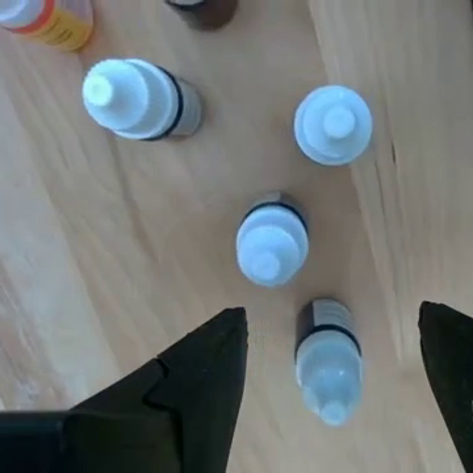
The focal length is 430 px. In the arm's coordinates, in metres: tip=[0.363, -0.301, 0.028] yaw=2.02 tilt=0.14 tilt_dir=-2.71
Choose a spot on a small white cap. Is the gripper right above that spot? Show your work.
Small white cap: at (333, 118)
Spot straight below the gripper: (322, 282)
Gap right in the picture ≈ -0.002 m
Gap up in the picture ≈ 0.047 m
Picture right, in the arm's axes = (cos(yaw), sin(yaw)) = (cos(2.02), sin(2.02)) = (-0.434, 0.901)
Picture up, in the arm's axes = (-sin(yaw), cos(yaw)) = (-0.901, -0.434)
Move = gap right * picture right + gap up * picture up = -0.002 * (-0.434, 0.901) + 0.047 * (-0.901, -0.434) = (-0.041, -0.022) m
Target = tip + move = (0.363, -0.301) + (-0.041, -0.022) = (0.322, -0.323) m
Length of the move = sqrt((-0.041)^2 + (-0.022)^2) = 0.047 m
Lined up (within 0.02 m)? 0.047 >= 0.02, so no
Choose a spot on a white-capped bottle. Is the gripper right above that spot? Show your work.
White-capped bottle: at (139, 100)
Spot straight below the gripper: (322, 282)
Gap right in the picture ≈ -0.041 m
Gap up in the picture ≈ 0.052 m
Picture right, in the arm's axes = (cos(yaw), sin(yaw)) = (cos(2.02), sin(2.02)) = (-0.434, 0.901)
Picture up, in the arm's axes = (-sin(yaw), cos(yaw)) = (-0.901, -0.434)
Move = gap right * picture right + gap up * picture up = -0.041 * (-0.434, 0.901) + 0.052 * (-0.901, -0.434) = (-0.029, -0.060) m
Target = tip + move = (0.363, -0.301) + (-0.029, -0.060) = (0.334, -0.361) m
Length of the move = sqrt((-0.029)^2 + (-0.060)^2) = 0.067 m
Lined up (within 0.02 m)? 0.067 >= 0.02, so no
